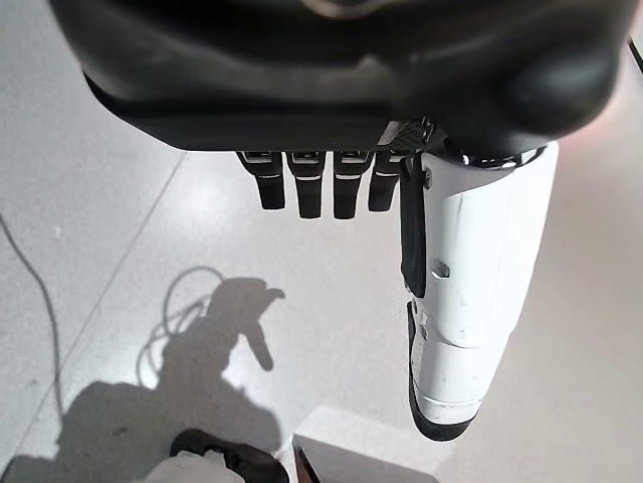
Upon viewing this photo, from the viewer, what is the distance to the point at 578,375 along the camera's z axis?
30.30 inches

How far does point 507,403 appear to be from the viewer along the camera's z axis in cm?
68.3

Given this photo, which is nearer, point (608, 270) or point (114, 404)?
point (114, 404)

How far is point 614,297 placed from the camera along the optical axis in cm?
88.9

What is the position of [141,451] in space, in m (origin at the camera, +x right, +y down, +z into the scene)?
(-0.277, 0.314, 0.472)

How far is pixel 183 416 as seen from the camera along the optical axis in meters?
0.500

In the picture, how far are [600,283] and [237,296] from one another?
0.956 meters

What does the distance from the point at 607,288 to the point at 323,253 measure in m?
0.817

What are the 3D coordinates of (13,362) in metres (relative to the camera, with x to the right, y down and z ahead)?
(-0.460, 0.184, 0.466)

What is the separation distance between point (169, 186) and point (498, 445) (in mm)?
817

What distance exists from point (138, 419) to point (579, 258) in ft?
3.528

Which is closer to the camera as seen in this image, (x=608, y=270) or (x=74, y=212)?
(x=74, y=212)

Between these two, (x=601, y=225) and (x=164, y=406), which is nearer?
(x=164, y=406)

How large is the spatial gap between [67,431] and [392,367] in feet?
1.702

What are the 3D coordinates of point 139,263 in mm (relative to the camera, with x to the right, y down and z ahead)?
(-327, 46, 554)

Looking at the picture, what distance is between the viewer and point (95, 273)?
531 millimetres

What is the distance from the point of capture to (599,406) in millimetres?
761

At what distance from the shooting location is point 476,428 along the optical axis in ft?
2.105

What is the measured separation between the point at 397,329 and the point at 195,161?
524mm

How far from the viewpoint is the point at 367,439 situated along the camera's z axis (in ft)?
1.858

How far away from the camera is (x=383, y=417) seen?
58.7cm
